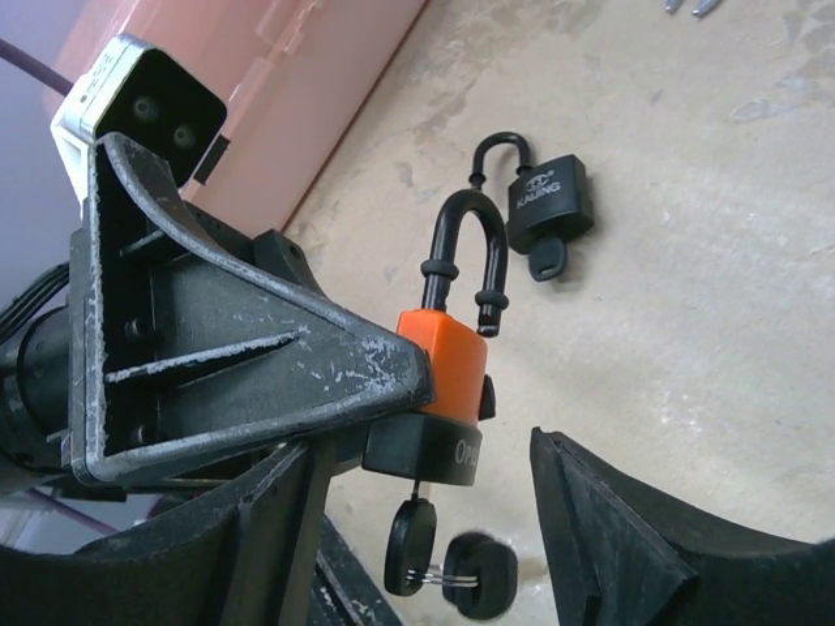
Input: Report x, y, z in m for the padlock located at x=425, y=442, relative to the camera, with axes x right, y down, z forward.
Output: [-0.003, 0.029, 0.134]
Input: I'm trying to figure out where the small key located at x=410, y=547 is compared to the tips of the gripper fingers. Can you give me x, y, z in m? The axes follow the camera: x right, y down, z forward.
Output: [-0.005, 0.031, -0.006]
